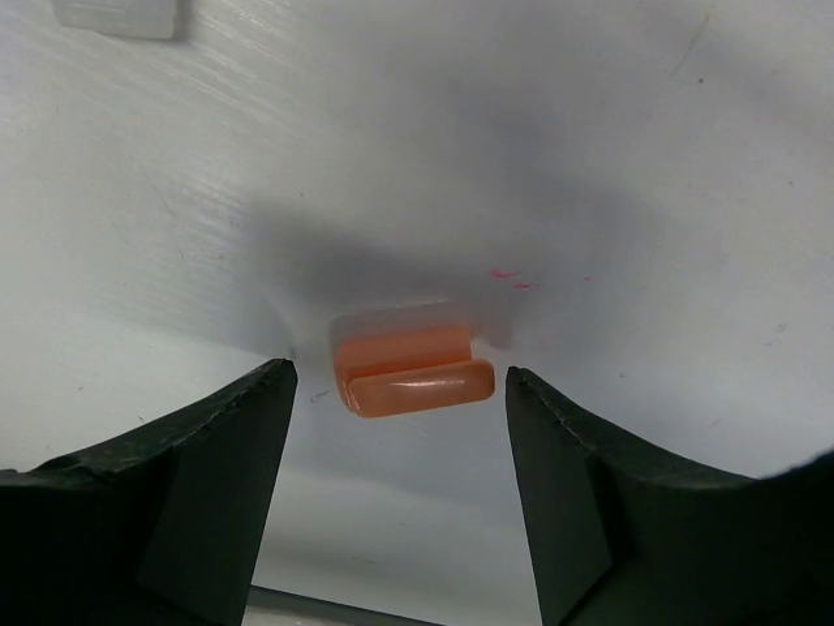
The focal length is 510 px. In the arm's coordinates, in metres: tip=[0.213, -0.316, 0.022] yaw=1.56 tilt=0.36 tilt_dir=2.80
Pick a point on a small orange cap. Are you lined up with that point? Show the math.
Small orange cap: at (411, 371)
Where the gripper would land: (396, 374)
Gap right in the picture ≈ 0.004 m
Gap up in the picture ≈ 0.003 m
Picture right, in the arm's axes = (cos(yaw), sin(yaw)) = (cos(1.56), sin(1.56)) = (0.011, 1.000)
Picture up, in the arm's axes = (-sin(yaw), cos(yaw)) = (-1.000, 0.011)
Move = gap right × picture right + gap up × picture up = 0.004 × (0.011, 1.000) + 0.003 × (-1.000, 0.011) = (-0.003, 0.004) m
Target = tip + move = (0.213, -0.316) + (-0.003, 0.004) = (0.210, -0.312) m
Length of the move = √((-0.003)² + 0.004²) = 0.005 m
Lined up (within 0.02 m)? 0.005 < 0.02, so yes
